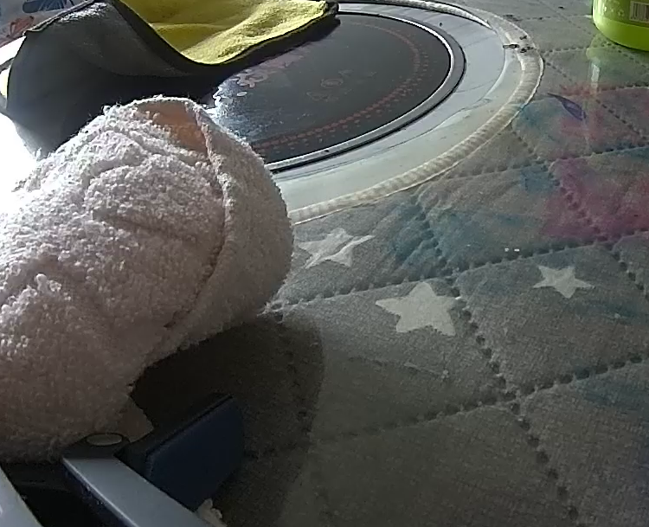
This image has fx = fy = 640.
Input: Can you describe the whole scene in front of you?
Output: A rolled pale towel fills the left side, next to the gripper at the bottom edge. Beneath and beyond it is a grey quilted cover with white stars and blue and pink patches. Further back are a shiny round black panel with a pale rim, a yellow and grey cloth lying partly over it, and part of a bright green container in the top right corner.
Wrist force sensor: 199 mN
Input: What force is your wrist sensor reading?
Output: 199 mN
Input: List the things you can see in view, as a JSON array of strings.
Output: ["rolled white towel", "yellow and grey cloth", "round black panel with a pale rim", "grey quilted cover with white stars", "bright green container", "gripper"]
Input: What distance is there between point (440, 44) and the round black hob located at (355, 87)? No need to be exact. Write numbers in words.
Output: three inches
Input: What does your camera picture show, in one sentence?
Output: A rolled, fluffy white towel is by the gripper, above a grey star-patterned quilted cover, with a round black panel and a yellow and grey cloth behind it.
Input: Depth to point (200, 476), please. No need to be exact. Write numbers in words.
Output: four inches
Input: Would you say point (9, 3) sits under 100 inches away from the camera? Yes or no?
Output: yes
Input: What's the z-distance of the round black hob located at (355, 87) from the camera? No need to be exact. Write numbers in words.
Output: thirteen inches
